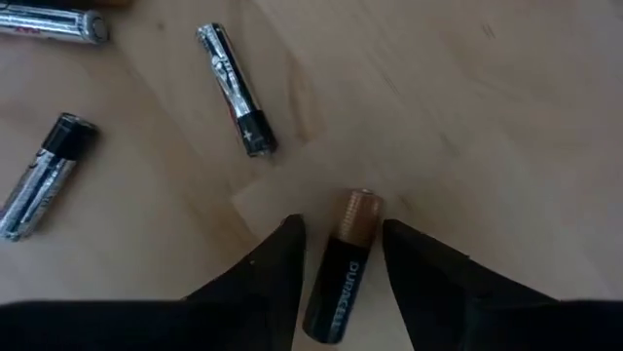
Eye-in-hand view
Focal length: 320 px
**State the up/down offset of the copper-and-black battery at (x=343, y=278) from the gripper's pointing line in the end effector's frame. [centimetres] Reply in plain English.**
Shift 0.5 cm down to line up.

